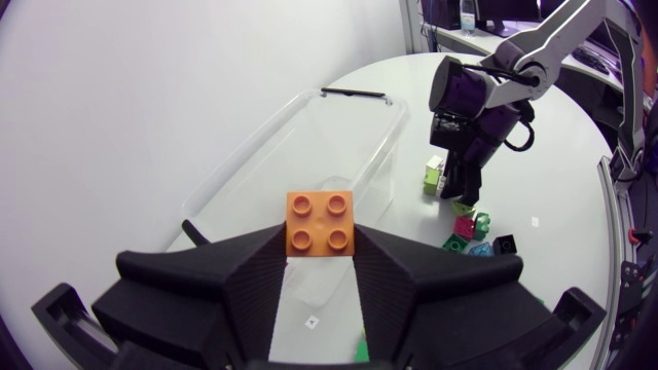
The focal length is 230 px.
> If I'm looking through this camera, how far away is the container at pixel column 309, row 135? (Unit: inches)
15.7 in
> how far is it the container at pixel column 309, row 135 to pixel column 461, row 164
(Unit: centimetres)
24.9 cm
